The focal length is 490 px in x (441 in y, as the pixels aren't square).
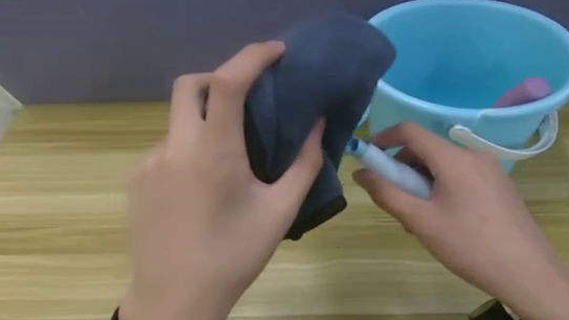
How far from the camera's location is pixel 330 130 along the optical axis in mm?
270

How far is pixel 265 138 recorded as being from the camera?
236 millimetres

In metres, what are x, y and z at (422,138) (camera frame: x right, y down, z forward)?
(0.085, -0.015, 0.297)

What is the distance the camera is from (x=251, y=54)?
8.97 inches

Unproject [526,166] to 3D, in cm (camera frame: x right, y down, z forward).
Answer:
(30.2, 0.9, 59.8)

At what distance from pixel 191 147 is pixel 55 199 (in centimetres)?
45.9

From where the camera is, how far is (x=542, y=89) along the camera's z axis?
0.42 metres

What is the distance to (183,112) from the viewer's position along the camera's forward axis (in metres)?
0.24

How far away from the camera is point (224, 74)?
0.717ft

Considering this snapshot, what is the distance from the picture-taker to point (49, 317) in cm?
49.5

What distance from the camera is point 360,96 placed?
25.7cm

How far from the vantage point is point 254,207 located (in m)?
0.24

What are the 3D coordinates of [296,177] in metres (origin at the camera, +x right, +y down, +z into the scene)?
(0.006, 0.010, 0.251)
